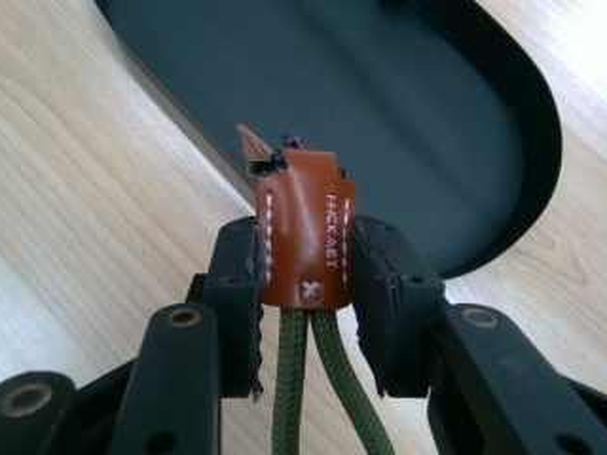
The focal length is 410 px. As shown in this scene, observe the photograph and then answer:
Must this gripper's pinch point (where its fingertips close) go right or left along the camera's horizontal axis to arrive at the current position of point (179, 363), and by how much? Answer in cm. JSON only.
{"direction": "left", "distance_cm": 1.8}

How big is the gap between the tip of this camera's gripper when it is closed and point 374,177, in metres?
0.136

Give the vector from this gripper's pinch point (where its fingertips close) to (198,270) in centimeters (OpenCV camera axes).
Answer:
(-5.8, 1.7, 11.0)

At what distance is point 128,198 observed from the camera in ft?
0.742

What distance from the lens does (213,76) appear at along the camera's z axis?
0.241m

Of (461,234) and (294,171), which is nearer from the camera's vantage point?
(294,171)

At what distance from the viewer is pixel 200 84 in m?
0.239

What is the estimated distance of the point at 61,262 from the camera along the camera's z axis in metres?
0.218

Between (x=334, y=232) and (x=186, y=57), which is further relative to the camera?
(x=186, y=57)

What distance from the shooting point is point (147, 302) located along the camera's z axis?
218 millimetres

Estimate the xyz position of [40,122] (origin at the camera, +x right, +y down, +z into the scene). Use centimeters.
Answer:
(-15.4, -6.2, 22.9)

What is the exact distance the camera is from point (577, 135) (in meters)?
0.253

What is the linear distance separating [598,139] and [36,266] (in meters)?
0.330

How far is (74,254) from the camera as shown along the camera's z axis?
21.9 centimetres

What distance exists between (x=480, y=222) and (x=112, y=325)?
21.0 cm

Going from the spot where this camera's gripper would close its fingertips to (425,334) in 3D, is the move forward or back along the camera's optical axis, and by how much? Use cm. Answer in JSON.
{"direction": "back", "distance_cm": 3.5}

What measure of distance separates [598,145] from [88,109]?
0.299 meters

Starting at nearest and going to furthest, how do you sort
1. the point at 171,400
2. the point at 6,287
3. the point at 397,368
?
the point at 171,400
the point at 397,368
the point at 6,287

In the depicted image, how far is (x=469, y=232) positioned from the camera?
237 millimetres

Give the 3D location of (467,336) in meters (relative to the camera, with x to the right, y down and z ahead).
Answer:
(0.026, 0.017, 0.067)

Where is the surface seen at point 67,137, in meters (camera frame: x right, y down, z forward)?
(-0.138, -0.053, 0.229)

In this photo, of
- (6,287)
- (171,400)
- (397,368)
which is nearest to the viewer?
(171,400)

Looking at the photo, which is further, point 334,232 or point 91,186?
point 91,186

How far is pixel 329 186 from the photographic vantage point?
0.320ft

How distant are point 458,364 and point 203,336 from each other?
40mm

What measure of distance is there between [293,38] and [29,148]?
168 millimetres

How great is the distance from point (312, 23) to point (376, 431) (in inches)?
9.10
